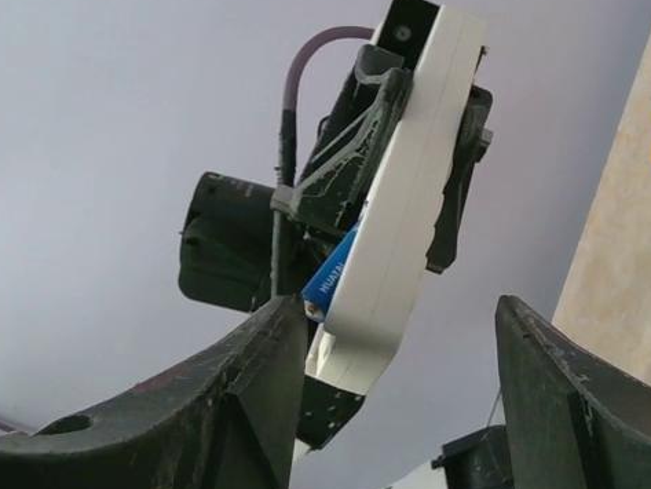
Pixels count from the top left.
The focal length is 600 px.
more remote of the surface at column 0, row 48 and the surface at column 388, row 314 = surface at column 0, row 48
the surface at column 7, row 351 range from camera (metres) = 0.737
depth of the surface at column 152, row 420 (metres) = 0.077
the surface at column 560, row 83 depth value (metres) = 0.657
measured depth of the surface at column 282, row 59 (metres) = 0.659
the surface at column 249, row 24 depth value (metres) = 0.651
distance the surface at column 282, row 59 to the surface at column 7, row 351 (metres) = 0.457
